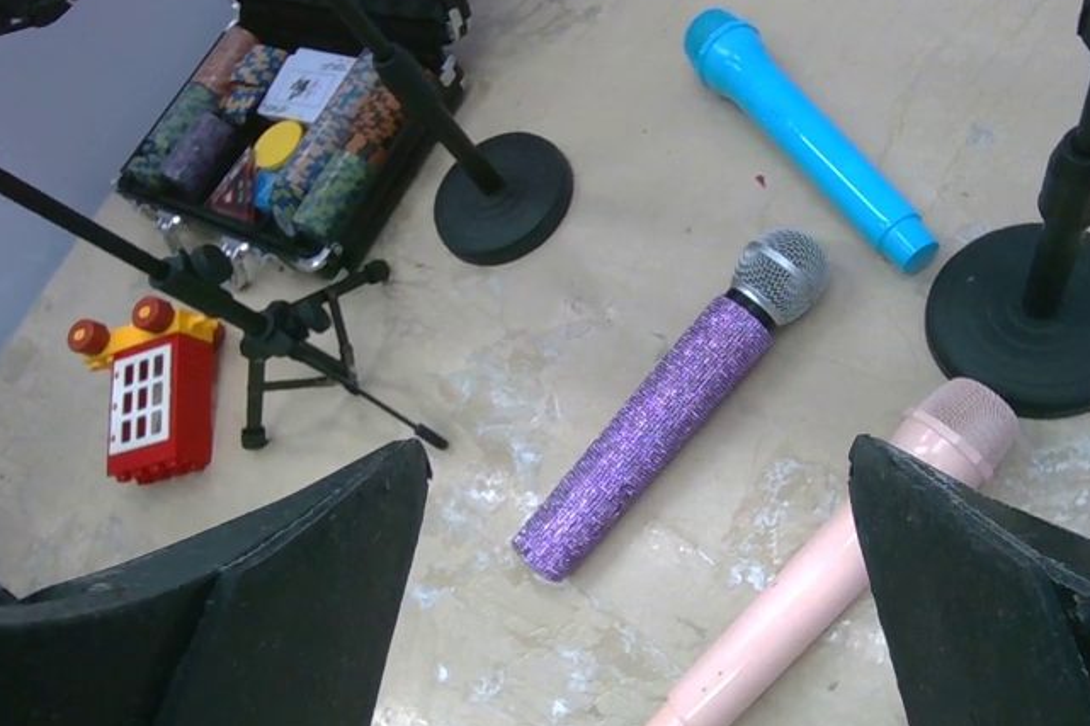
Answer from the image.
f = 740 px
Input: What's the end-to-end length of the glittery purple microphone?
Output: 9.2 inches
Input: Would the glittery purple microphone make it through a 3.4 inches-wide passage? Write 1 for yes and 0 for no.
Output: 1
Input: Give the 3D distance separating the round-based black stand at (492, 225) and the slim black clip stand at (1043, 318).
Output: 14.0 inches
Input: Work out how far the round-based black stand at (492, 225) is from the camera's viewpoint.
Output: 20.7 inches
